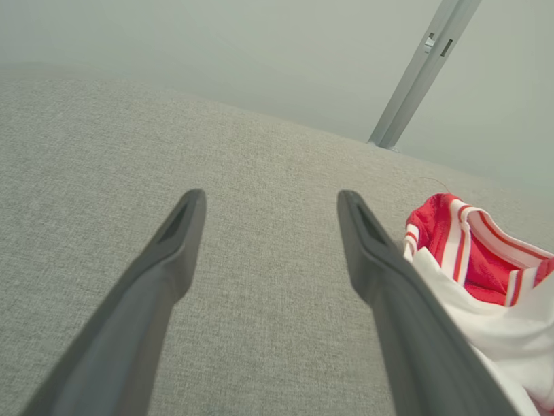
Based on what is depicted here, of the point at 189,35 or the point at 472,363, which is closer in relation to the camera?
the point at 472,363

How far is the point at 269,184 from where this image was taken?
308 mm

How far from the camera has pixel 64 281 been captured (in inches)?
7.40

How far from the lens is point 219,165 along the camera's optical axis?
307 mm

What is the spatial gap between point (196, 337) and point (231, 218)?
9.7 cm

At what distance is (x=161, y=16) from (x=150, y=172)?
1.641ft

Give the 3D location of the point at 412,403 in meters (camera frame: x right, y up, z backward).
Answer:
(0.024, -0.034, -0.061)

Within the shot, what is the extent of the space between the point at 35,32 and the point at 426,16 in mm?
792

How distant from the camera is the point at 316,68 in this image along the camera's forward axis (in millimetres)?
679

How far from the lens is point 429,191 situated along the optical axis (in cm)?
39.7

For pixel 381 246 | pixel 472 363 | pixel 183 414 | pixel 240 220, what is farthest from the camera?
pixel 240 220

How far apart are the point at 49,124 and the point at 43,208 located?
11.3 centimetres

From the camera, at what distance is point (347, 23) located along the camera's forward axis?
2.050 ft

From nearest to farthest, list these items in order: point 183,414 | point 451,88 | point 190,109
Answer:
1. point 183,414
2. point 190,109
3. point 451,88

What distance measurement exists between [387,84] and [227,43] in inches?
13.80

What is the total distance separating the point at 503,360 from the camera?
0.22 m

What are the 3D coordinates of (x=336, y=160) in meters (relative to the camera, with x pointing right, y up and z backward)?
(0.070, 0.056, -0.388)

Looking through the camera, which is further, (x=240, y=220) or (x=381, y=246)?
(x=240, y=220)

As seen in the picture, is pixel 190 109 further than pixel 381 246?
Yes

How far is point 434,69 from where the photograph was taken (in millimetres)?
688

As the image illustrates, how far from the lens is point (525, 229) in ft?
1.30

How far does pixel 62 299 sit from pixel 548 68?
0.92 meters

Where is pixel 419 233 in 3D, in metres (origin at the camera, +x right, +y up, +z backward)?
(0.106, -0.018, -0.255)
